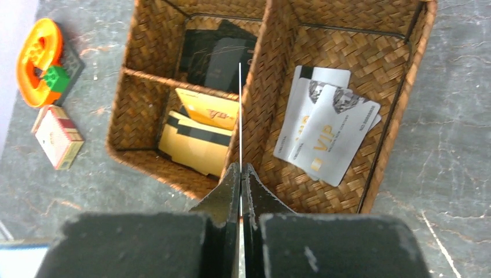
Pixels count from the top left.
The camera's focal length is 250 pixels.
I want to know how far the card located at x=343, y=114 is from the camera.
235 mm
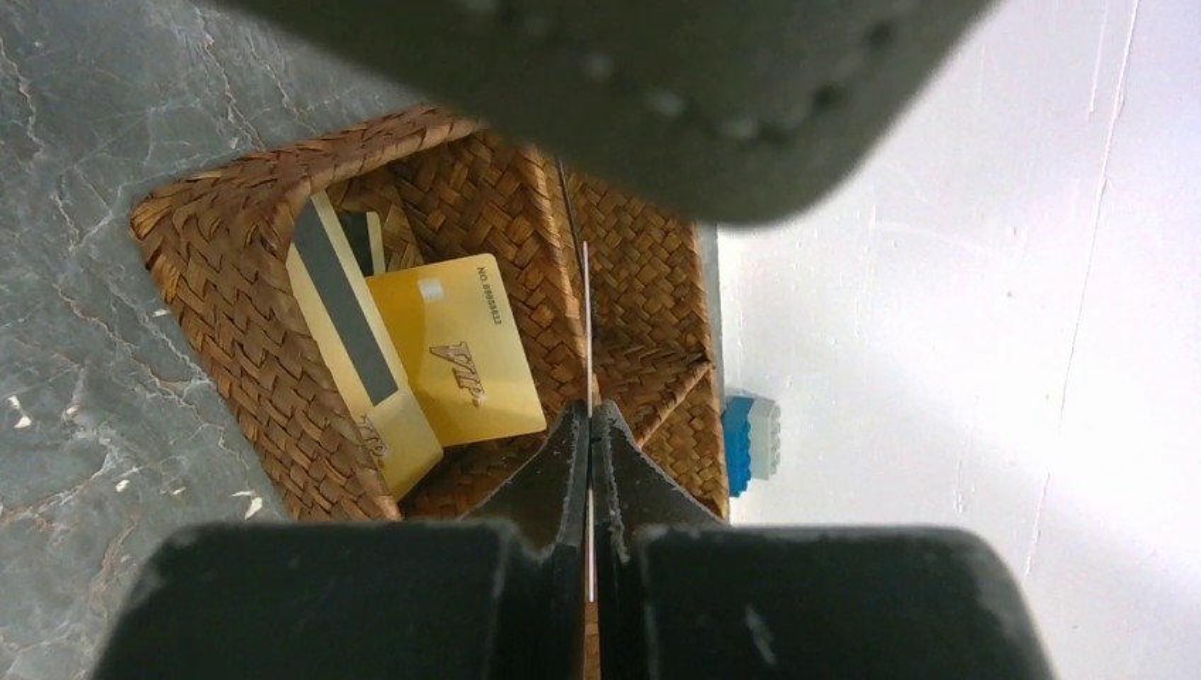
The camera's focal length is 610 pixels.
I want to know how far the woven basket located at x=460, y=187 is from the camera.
224 mm
